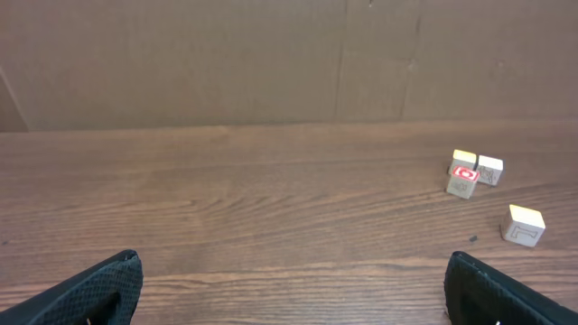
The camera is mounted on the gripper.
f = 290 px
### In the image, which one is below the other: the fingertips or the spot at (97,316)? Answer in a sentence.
In the image, the spot at (97,316) is below the fingertips.

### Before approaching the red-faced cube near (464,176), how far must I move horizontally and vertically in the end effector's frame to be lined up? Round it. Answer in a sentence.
Go 24 centimeters to the right and 12 centimeters down.

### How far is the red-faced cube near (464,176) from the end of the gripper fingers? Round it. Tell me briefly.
About 38 centimeters.

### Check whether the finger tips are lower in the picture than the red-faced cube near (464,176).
Yes.

